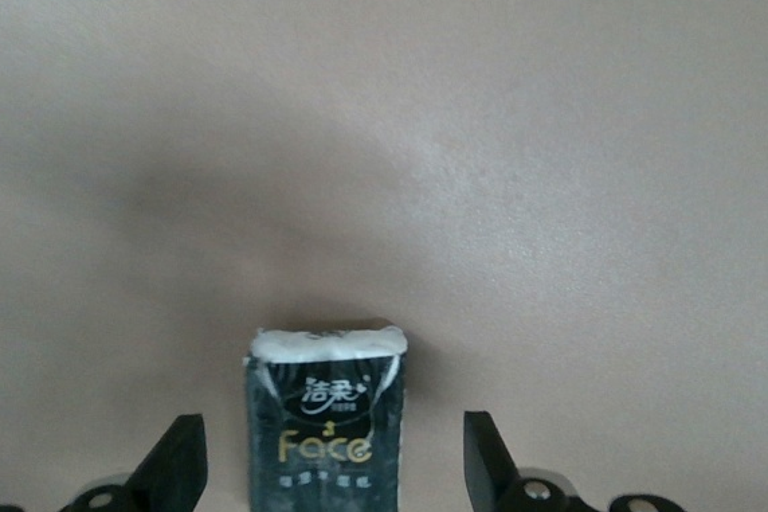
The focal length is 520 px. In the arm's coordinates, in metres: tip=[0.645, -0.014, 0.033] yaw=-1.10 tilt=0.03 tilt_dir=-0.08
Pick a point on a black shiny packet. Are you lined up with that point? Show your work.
Black shiny packet: pixel (326, 426)
Going straight down, the gripper lands at: (335, 419)
Gap right in the image ≈ -0.004 m
Gap up in the image ≈ -0.003 m
Image right, in the arm's axes = (cos(yaw), sin(yaw)) = (cos(-1.10), sin(-1.10)) = (0.454, -0.891)
Image up, in the arm's axes = (-sin(yaw), cos(yaw)) = (0.891, 0.454)
Move = gap right × image right + gap up × image up = -0.004 × (0.454, -0.891) + (-0.003) × (0.891, 0.454) = (-0.004, 0.002) m
New position = tip + move = (0.645, -0.014) + (-0.004, 0.002) = (0.641, -0.012) m
Length of the move = √((-0.004)² + 0.002²) = 0.004 m
Lined up (within 0.02 m)? 0.004 < 0.02, so yes
